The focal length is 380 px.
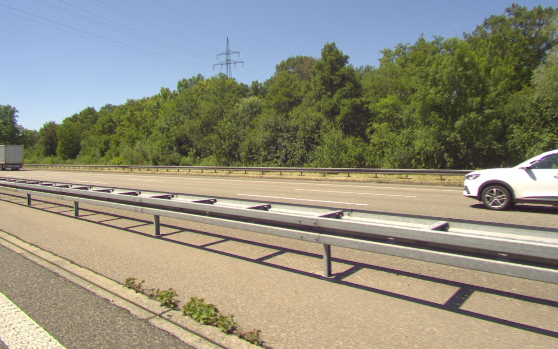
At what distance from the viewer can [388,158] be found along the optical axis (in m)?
25.5

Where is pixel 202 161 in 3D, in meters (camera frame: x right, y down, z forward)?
(-8.50, -1.40, 41.66)

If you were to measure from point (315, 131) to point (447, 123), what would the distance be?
10754 mm

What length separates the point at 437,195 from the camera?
15027mm

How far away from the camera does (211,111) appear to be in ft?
150

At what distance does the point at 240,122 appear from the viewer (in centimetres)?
4657

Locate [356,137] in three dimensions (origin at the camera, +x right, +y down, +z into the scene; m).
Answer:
(7.28, -3.34, 35.17)

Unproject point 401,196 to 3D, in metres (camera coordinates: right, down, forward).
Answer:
(4.79, 0.81, 14.82)

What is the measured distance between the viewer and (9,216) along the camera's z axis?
33.6 ft

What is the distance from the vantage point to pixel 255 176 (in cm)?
3013

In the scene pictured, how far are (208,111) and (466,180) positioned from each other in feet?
106

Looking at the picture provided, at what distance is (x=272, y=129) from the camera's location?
3357 cm

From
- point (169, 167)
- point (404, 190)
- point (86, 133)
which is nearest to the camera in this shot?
point (404, 190)

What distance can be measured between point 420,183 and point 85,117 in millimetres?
73494

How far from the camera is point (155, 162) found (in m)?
44.7

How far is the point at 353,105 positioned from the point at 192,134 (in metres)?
24.7

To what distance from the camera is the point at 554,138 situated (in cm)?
2087

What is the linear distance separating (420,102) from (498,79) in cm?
555

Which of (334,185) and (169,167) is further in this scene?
(169,167)

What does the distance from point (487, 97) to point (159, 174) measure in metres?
30.5

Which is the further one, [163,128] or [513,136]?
[163,128]

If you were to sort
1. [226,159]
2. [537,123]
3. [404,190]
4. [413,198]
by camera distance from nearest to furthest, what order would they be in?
[413,198] < [404,190] < [537,123] < [226,159]

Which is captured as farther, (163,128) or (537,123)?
(163,128)
